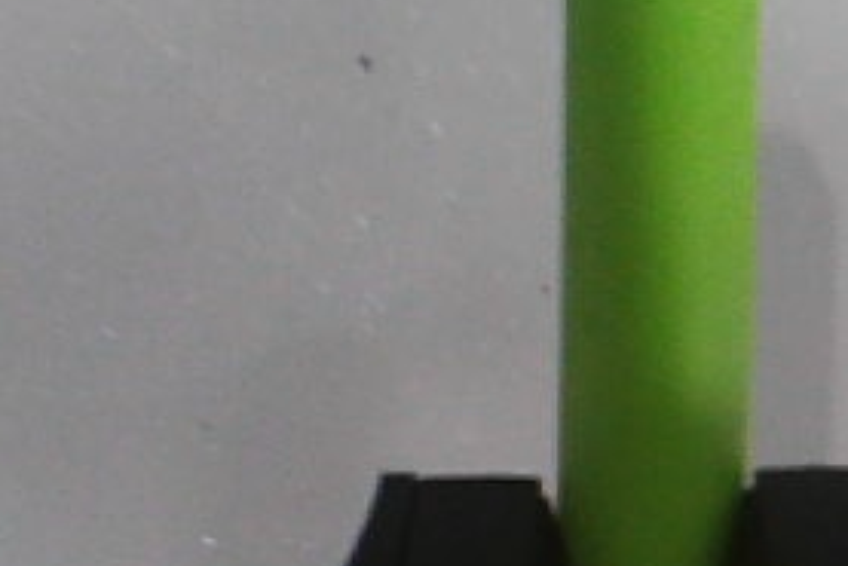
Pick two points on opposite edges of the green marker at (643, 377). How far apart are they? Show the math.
True size ≈ 1.3 cm
Edges: (561, 376), (747, 379)
Apparent size = √((747 - 561)² + (379 - 376)²) = 186 px
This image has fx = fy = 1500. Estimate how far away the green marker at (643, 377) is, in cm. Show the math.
Depth = focal length · true size / apparent size = 1500 · 1.3 / 186 = 10.5 cm
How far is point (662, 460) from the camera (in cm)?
10.5
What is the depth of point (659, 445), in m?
0.105
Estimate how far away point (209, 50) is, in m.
0.157
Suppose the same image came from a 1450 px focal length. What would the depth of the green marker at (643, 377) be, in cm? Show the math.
Depth = focal length · true size / apparent size = 1450 · 1.3 / 186 = 10.1 cm
